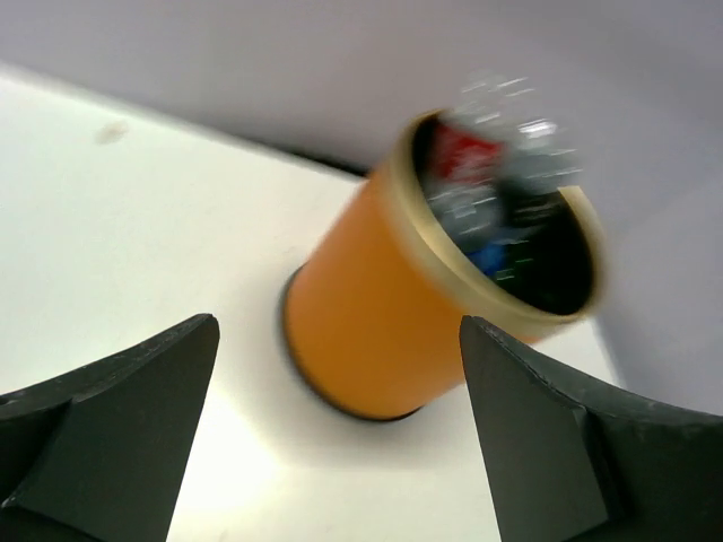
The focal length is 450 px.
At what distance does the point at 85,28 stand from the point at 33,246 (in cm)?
27.4

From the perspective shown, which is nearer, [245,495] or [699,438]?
[699,438]

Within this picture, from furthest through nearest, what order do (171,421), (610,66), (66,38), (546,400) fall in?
(610,66) > (66,38) > (171,421) > (546,400)

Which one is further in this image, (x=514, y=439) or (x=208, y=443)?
(x=208, y=443)

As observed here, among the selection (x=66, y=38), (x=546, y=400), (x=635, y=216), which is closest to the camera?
(x=546, y=400)

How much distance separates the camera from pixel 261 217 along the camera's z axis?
1.872ft

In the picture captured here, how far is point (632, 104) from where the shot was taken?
2.120 feet

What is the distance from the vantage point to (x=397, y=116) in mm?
660

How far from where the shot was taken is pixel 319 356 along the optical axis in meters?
0.46

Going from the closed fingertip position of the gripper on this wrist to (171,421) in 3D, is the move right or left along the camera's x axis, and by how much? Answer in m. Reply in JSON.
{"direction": "left", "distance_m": 0.042}

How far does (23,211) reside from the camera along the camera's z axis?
0.44 m

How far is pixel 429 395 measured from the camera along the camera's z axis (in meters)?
0.45

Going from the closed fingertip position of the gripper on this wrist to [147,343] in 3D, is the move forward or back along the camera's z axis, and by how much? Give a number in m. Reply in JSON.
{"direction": "back", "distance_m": 0.035}

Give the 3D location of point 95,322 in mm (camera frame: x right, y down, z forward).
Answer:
(-246, 45, 420)

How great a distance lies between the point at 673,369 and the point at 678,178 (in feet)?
1.08

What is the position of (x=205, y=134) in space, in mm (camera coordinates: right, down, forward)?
(-200, -190, 597)

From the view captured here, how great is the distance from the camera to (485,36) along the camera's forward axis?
56.0cm

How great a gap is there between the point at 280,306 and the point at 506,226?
0.882 ft

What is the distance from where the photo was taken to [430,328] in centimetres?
35.0

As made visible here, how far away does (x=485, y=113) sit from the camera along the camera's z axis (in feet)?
1.20

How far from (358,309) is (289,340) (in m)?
0.14

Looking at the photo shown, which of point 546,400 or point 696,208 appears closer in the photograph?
point 546,400

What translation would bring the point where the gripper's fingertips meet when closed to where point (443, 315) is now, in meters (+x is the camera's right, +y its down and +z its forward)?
(0.074, 0.014, 0.186)

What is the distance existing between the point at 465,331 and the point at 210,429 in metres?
0.35

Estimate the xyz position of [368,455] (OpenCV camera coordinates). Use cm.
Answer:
(1.7, 19.5, 47.7)

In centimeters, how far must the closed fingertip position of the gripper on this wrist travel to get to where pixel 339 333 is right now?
27.8

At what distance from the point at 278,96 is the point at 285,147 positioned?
3.57 inches
